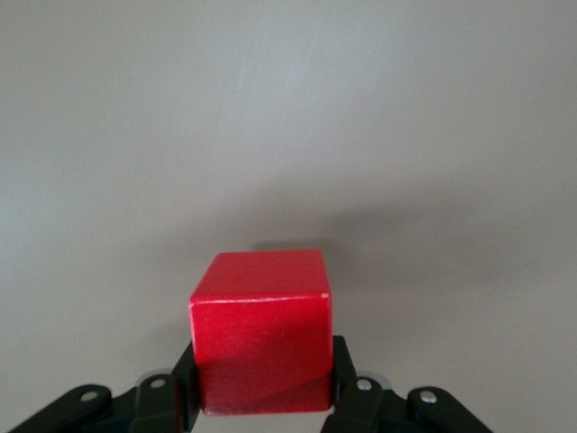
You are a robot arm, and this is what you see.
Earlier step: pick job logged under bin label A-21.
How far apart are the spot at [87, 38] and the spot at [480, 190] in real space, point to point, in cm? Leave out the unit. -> 22.7
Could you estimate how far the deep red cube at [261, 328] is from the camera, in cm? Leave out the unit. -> 11.9
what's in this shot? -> A glossy red block sits between two black gripper fingers in front of a plain grey surface.
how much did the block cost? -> Can't tell from a photo.
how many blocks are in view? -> There is one block.
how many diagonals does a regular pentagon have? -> A regular pentagon has five diagonals.
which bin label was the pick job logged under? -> A-21
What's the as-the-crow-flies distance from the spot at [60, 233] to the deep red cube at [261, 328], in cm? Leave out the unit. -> 15.2
